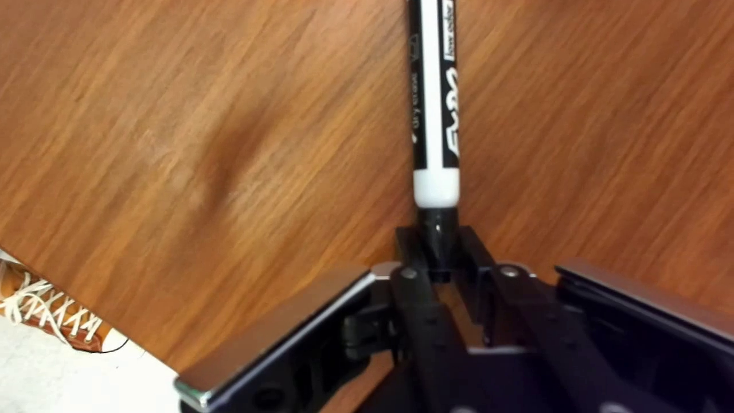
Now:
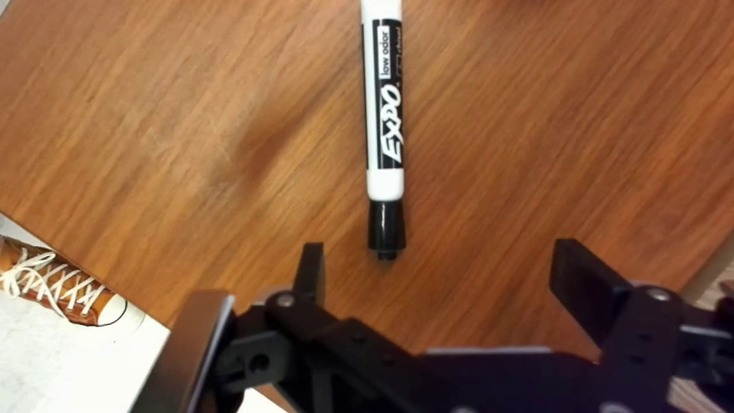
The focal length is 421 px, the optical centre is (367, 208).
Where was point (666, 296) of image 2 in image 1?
on the gripper
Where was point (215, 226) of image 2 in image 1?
[222, 243]
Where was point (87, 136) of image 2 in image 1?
[75, 141]
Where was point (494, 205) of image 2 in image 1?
[550, 214]
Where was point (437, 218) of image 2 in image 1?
[483, 231]
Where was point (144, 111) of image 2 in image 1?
[141, 110]
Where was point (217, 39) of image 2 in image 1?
[225, 26]
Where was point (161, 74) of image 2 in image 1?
[161, 68]
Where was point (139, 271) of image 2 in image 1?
[133, 297]
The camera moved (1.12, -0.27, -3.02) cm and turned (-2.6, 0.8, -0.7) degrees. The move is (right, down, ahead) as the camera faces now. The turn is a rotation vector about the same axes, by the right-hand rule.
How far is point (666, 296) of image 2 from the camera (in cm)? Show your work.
In image 1: it moves with the camera, so can't triangulate
Depth ≈ 11.5 cm
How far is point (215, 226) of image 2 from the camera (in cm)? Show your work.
In image 1: (222, 243)
Lens distortion: small
Corrected for the turn = (222, 243) rotated by (2.6, -0.8, 0.7) degrees = (215, 222)
Shift in y = 222 - 226 = -4 px, too small to triangulate
Depth ≈ 20.4 cm
